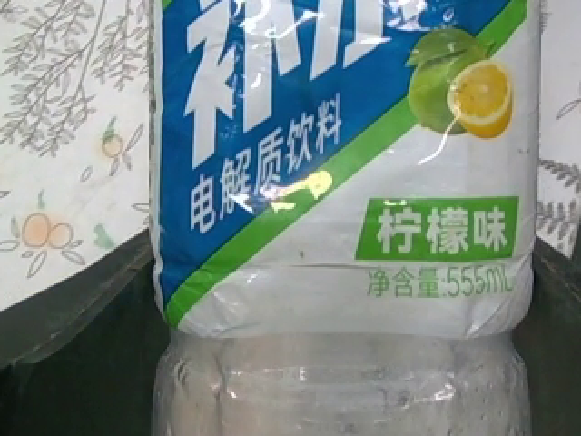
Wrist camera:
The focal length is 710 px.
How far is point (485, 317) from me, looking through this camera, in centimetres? 10.1 centimetres
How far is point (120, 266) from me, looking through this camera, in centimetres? 11.7 centimetres
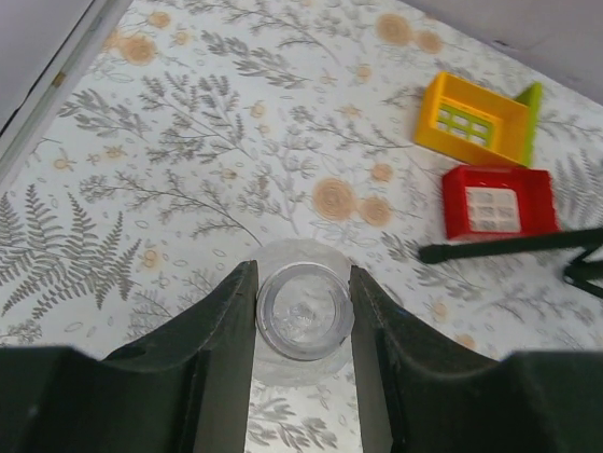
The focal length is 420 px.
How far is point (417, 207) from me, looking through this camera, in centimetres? 39.4 centimetres
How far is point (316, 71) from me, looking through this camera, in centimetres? 41.0 centimetres
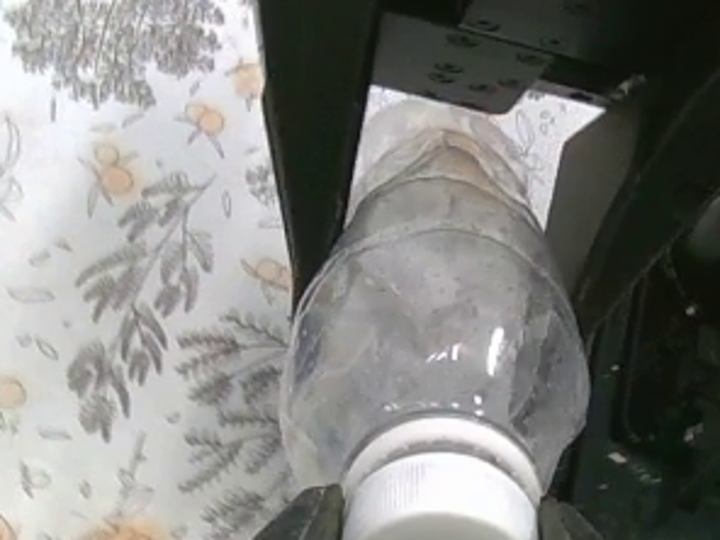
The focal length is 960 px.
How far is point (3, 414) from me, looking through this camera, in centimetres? 28.5 centimetres
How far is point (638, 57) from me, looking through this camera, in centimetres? 18.8 centimetres
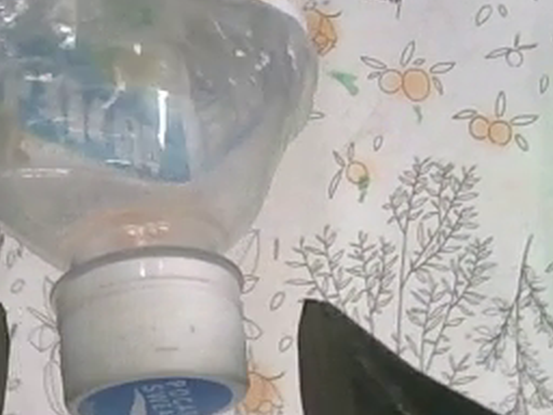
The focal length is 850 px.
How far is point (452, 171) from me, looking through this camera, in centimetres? 33.2 centimetres
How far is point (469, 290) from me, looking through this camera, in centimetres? 32.3 centimetres
